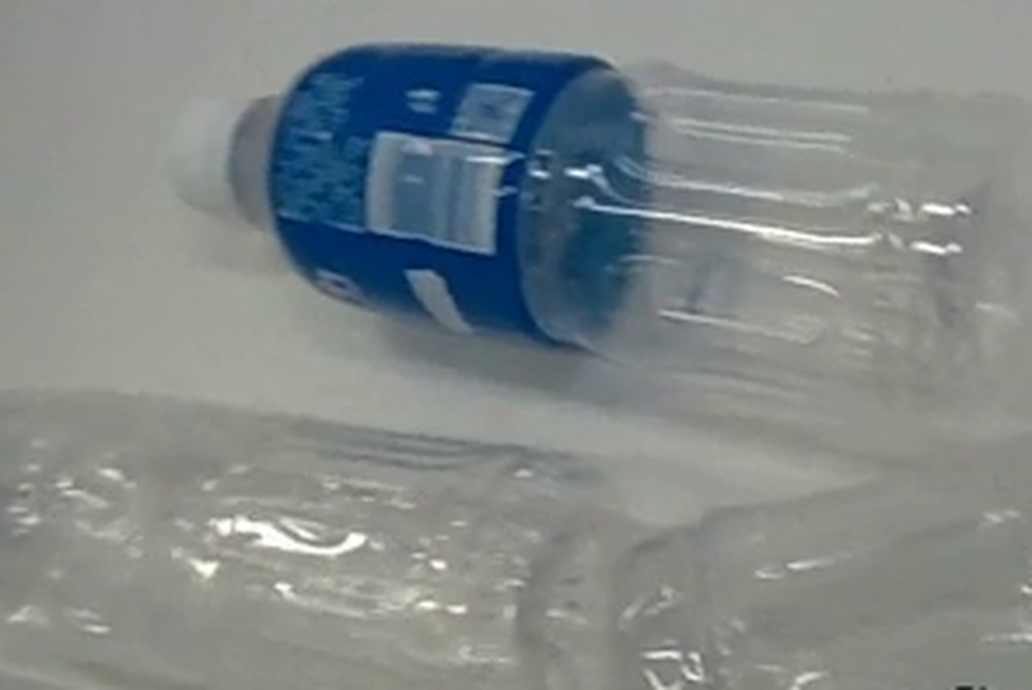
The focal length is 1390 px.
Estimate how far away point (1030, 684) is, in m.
0.281
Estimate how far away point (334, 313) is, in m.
0.368
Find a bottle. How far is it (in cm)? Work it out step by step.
Pixel: (809, 257)
Edges: (188, 198), (1024, 278)
Span in pixels = √((1024 − 188)² + (278 − 198)²) = 840 px
Actual span ≈ 20.5 cm
Distance = focal length × actual span / span in pixels = 1390 × 20.5 / 840 = 33.9 cm
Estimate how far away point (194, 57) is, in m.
0.416
